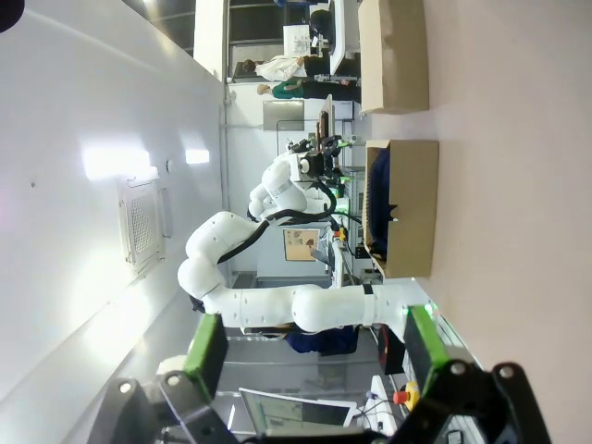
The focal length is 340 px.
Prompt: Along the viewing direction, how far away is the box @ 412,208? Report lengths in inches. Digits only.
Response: 21.1

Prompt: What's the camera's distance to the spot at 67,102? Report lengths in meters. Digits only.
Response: 1.780

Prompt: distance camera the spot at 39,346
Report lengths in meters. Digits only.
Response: 1.460

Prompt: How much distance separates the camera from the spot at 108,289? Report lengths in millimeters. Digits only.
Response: 2330

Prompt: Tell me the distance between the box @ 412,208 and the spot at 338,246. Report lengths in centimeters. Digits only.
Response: 207.0

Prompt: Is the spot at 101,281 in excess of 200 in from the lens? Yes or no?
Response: No

